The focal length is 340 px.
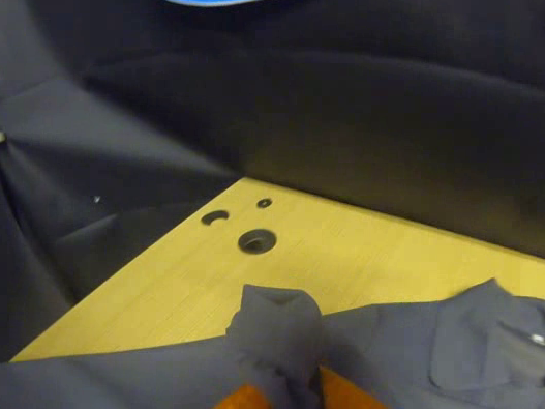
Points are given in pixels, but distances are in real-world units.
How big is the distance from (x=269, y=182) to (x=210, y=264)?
0.211 metres

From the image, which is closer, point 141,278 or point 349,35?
point 349,35

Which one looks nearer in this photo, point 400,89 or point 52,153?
point 400,89

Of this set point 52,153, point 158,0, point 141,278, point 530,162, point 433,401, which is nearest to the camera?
point 433,401

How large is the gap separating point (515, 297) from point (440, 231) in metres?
0.163

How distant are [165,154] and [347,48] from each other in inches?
15.44

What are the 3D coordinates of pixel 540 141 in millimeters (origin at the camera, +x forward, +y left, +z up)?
(231, -248, 74)

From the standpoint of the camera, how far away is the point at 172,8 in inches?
12.04

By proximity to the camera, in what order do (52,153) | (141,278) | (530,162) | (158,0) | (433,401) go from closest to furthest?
(433,401) → (530,162) → (158,0) → (141,278) → (52,153)

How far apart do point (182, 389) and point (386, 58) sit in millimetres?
404

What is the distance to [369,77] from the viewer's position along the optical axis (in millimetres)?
288

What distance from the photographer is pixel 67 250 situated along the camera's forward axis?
0.652m

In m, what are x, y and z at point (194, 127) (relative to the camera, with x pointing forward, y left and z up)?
(0.496, 0.122, 0.137)

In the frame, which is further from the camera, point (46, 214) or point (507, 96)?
point (46, 214)

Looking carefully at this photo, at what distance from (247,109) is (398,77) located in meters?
0.204

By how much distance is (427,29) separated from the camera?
217 mm

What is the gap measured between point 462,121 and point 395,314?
229 millimetres

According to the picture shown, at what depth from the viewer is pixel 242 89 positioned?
1.254 ft

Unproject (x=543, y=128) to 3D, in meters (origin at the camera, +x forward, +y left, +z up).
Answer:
(0.219, -0.243, 0.085)

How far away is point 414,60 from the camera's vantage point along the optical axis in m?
0.249

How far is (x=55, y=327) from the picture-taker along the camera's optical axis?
0.351 m

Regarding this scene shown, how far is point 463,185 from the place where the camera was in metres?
0.335

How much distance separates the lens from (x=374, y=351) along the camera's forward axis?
27.2 cm
